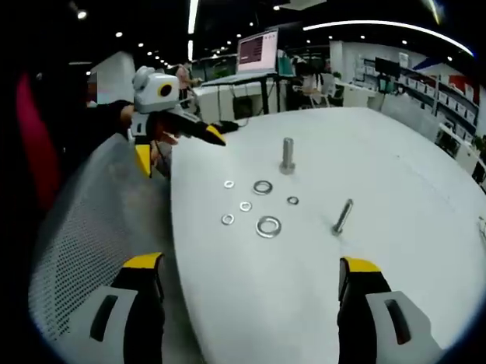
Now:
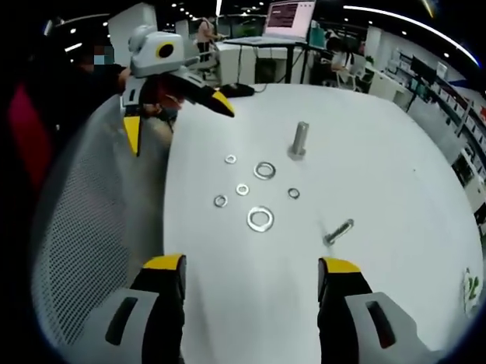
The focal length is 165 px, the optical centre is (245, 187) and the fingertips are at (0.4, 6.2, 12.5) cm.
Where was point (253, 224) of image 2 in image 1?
[263, 232]
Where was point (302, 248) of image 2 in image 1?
[313, 244]
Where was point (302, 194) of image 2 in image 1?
[301, 199]
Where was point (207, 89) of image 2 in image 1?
[200, 123]
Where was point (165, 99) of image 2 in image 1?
[162, 135]
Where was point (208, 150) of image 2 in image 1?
[207, 179]
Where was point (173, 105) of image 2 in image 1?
[169, 141]
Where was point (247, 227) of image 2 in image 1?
[257, 236]
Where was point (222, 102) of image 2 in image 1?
[215, 134]
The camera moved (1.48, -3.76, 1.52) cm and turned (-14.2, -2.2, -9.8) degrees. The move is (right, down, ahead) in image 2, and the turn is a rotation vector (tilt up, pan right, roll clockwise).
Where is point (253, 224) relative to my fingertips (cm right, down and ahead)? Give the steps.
Same point in image 1: (263, 232)
Lens distortion: small
Without the rotation = (263, 232) rotated by (14.2, 2.2, 9.8) degrees = (264, 193)
Parallax in y = 193 - 224 = -31 px
Pixels from centre = 193 - 187 = 6 px
Depth = (focal length * move down - pixels from centre * move ahead) / parallax = (165 * (-3.76) - 6 * 1.52) / (-31) = (-620.4 - 9.12) / (-31) = -629.52 / (-31) = 20.3 cm
Right of the camera = (x - centre x) * depth / focal length = (253 - 245) * 20.3 / 165 = 1.0 cm
Down from the camera = (y - centre y) * depth / focal length = (224 - 187) * 20.3 / 165 = 4.6 cm
Offset = (right, down, depth) - fingertips = (1.0, 4.6, 20.3) - (0.4, 6.2, 12.5) = (0.6, -1.6, 7.8) cm
Between the fingers? no
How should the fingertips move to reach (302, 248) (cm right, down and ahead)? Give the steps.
Same point in image 1: (313, 244)
Lens distortion: small
Without the rotation = (313, 244) rotated by (14.2, 2.2, 9.8) degrees = (309, 212)
Parallax in y = 212 - 248 = -36 px
Pixels from centre = 212 - 187 = 25 px
Depth = (focal length * move down - pixels from centre * move ahead) / parallax = (165 * (-3.76) - 25 * 1.52) / (-36) = (-620.4 - 38) / (-36) = -658.4 / (-36) = 18.3 cm
Right of the camera ≈ 7.0 cm
Down from the camera ≈ 7.5 cm
Offset = (right, down, depth) - fingertips = (7.0, 7.5, 18.3) - (0.4, 6.2, 12.5) = (6.6, 1.3, 5.8) cm
Between the fingers? no
